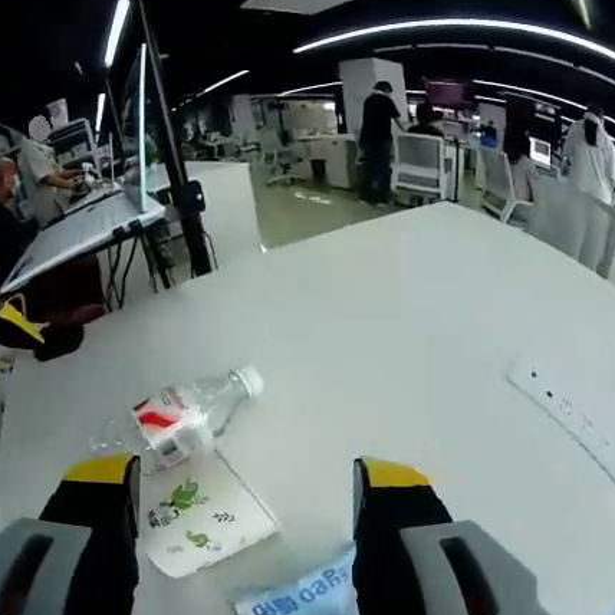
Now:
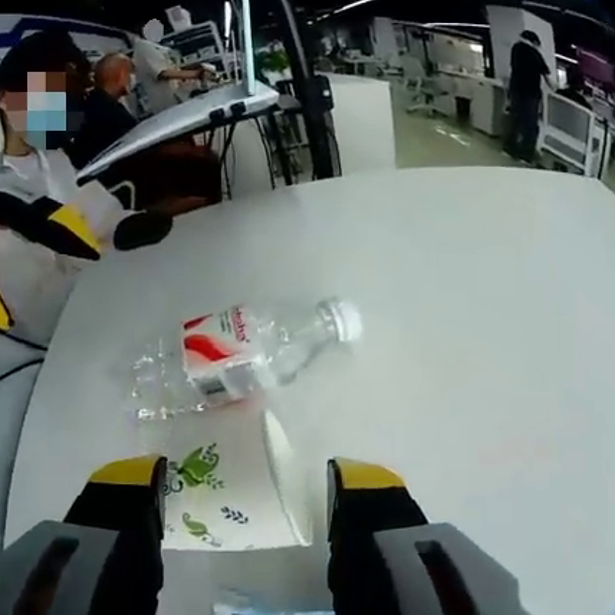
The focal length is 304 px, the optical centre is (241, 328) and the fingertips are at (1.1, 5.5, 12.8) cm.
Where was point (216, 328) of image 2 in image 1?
[159, 404]
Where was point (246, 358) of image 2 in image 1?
[189, 420]
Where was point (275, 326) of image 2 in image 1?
[202, 393]
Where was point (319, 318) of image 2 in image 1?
[231, 382]
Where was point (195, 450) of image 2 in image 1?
[177, 487]
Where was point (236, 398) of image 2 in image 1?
[186, 455]
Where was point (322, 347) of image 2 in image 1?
[237, 404]
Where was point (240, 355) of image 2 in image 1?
[184, 419]
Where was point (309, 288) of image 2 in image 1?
[214, 365]
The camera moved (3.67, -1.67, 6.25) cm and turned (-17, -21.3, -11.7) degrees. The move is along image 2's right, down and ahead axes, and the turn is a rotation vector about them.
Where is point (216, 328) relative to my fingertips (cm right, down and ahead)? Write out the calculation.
Match in image 1: (159, 404)
Lens distortion: too large to triangulate
Depth by eye ≈ 18.6 cm
Right of the camera = (x − centre x) × depth ÷ focal length = (216 − 241) × 18.6 ÷ 304 = -1.5 cm
Down from the camera = (y − centre y) × depth ÷ focal length = (328 − 328) × 18.6 ÷ 304 = 0.0 cm
Offset = (right, down, depth) − fingertips = (-1.5, 0.0, 18.6) − (1.1, 5.5, 12.8) = (-2.6, -5.5, 5.8) cm
Between the fingers? no
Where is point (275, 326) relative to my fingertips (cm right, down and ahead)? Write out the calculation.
Match in image 1: (202, 393)
Lens distortion: small
Corrected for the turn = (202, 393) rotated by (17, 21.3, 11.7) degrees = (313, 304)
Parallax in x = 313 − 275 = 38 px
Pixels from centre = 313 − 241 = 72 px
Depth = (focal length × move right − pixels from centre × move ahead) ÷ parallax = (304 × 3.67 − 72 × 6.25) ÷ 38 = (1115.68 − 450) ÷ 38 = 665.68 ÷ 38 = 17.5 cm
Right of the camera = (x − centre x) × depth ÷ focal length = (275 − 241) × 17.5 ÷ 304 = 2.0 cm
Down from the camera = (y − centre y) × depth ÷ focal length = (326 − 328) × 17.5 ÷ 304 = -0.1 cm
Offset = (right, down, depth) − fingertips = (2.0, -0.1, 17.5) − (1.1, 5.5, 12.8) = (0.9, -5.6, 4.7) cm
Between the fingers? no
